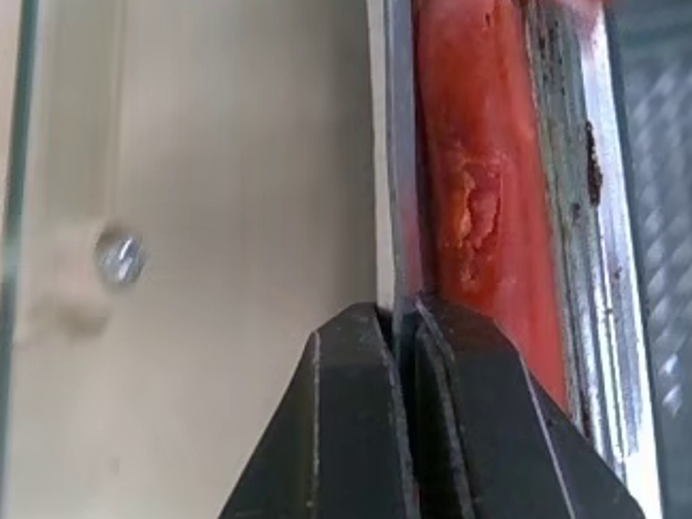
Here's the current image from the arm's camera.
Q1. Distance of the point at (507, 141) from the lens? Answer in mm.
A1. roughly 106 millimetres

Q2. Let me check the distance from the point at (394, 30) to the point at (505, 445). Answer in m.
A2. roughly 0.062 metres

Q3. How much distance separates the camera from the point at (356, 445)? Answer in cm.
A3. roughly 6.8 centimetres

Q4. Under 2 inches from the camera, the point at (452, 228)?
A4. no

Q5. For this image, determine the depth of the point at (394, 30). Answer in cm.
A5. roughly 10.9 centimetres

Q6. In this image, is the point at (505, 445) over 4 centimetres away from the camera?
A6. yes

